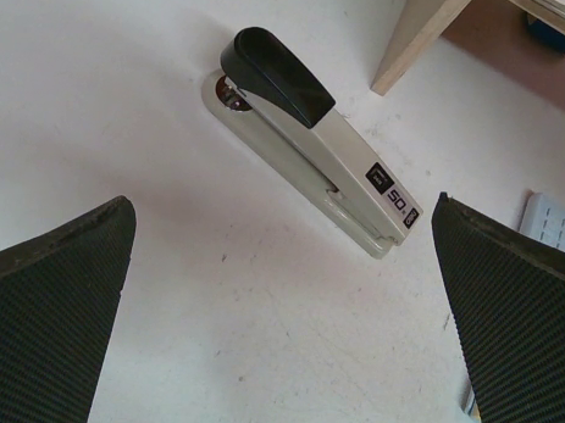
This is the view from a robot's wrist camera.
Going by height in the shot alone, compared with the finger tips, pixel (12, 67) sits higher.
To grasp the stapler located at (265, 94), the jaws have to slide left.
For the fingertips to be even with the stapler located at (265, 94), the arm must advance 10.5 cm.
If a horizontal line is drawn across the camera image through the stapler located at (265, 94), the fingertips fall below it.
